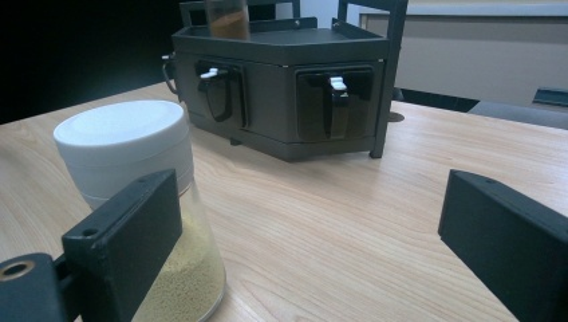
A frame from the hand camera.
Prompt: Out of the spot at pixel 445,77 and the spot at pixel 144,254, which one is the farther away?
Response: the spot at pixel 445,77

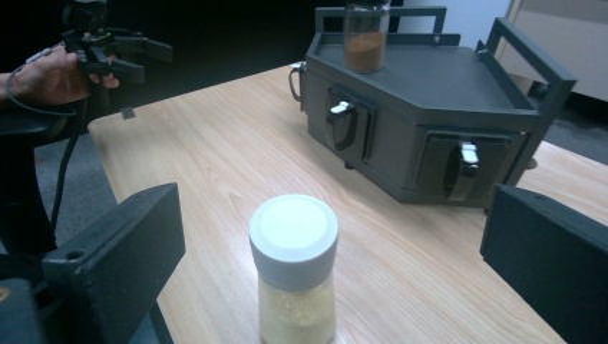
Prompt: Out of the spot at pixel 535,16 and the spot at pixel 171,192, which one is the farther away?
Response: the spot at pixel 535,16

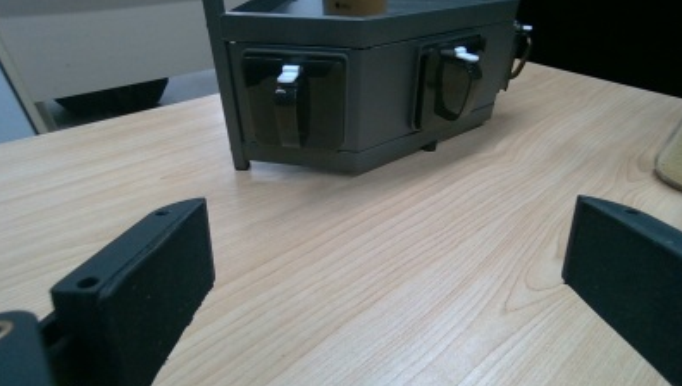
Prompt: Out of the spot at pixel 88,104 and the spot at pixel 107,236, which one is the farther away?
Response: the spot at pixel 88,104

